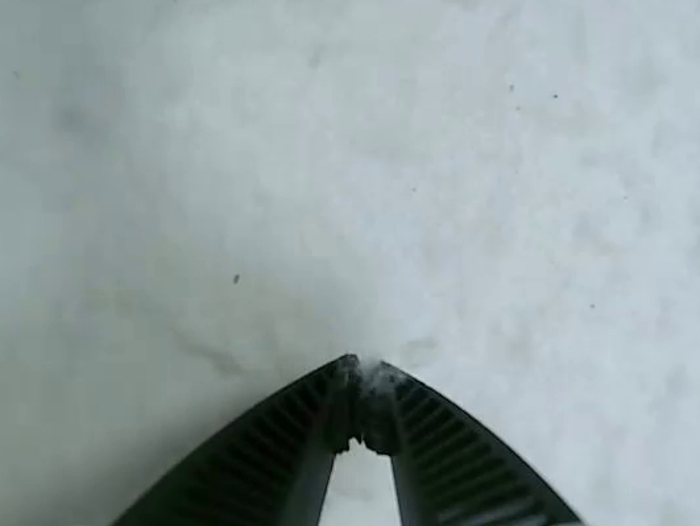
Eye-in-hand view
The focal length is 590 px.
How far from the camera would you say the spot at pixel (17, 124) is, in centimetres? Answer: Estimated at 16.8 cm.
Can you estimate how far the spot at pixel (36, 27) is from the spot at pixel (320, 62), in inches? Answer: About 3.1 in.
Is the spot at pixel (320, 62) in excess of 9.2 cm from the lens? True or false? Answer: true
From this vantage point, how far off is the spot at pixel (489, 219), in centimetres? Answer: Estimated at 17.4 cm.
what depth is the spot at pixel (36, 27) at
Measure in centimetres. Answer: It's roughly 17.2 cm from the lens.
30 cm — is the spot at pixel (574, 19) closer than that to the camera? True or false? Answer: true
